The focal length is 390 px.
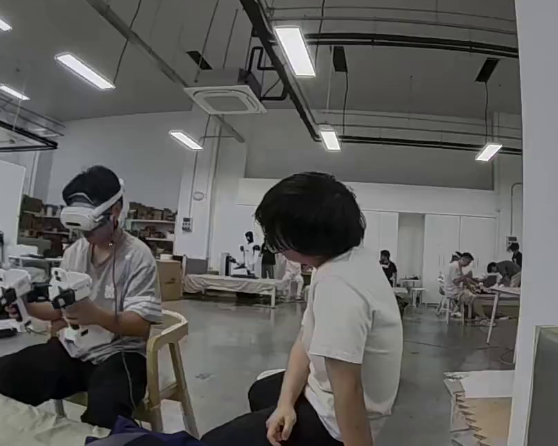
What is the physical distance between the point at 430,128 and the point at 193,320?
7424 millimetres

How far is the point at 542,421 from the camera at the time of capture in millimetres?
666

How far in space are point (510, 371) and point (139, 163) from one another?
10.191m

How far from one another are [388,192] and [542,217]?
8.202 meters

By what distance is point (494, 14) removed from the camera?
5353 millimetres

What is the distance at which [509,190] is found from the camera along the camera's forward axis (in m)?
8.257

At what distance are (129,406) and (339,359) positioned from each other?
0.739 meters

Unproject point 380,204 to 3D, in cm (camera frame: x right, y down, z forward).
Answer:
(237.1, -44.1, 903.7)

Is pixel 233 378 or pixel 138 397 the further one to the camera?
pixel 233 378

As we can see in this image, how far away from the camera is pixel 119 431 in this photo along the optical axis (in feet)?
2.904

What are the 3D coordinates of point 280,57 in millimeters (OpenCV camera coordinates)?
(-78, -2317, 5314)

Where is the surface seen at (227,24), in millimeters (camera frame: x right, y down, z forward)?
(-1195, -3816, 7203)

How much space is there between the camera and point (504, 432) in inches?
69.32

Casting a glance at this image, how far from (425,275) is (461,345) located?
13.056ft

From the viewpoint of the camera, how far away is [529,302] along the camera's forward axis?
1107mm

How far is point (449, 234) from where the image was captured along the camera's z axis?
335.07 inches

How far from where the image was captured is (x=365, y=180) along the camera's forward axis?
9.205 metres

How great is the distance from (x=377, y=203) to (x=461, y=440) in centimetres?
760.6

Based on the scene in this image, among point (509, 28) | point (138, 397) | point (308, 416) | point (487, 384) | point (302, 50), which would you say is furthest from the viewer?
point (509, 28)

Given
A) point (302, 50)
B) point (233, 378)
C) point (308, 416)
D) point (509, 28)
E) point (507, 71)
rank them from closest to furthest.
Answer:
point (308, 416), point (233, 378), point (302, 50), point (509, 28), point (507, 71)

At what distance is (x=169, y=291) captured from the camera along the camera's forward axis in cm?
775.7

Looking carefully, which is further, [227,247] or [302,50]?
[227,247]

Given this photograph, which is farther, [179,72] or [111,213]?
[179,72]
